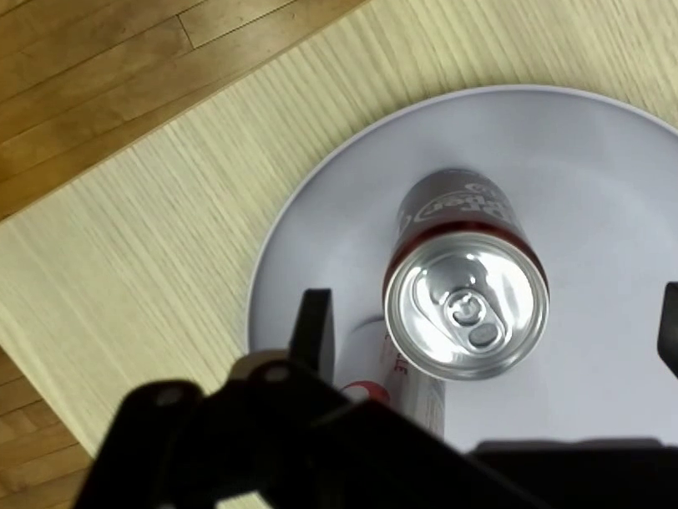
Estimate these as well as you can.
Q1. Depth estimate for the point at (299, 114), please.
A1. Around 29.3 cm.

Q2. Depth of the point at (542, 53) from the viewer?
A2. Approximately 26.8 cm.

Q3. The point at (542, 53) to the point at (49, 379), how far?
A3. I'd say 31.9 cm.

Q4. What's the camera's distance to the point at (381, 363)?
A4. About 27.4 cm from the camera.

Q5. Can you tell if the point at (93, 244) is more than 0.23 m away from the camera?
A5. Yes.

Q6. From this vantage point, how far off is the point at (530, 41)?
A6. It's 26.7 cm away.

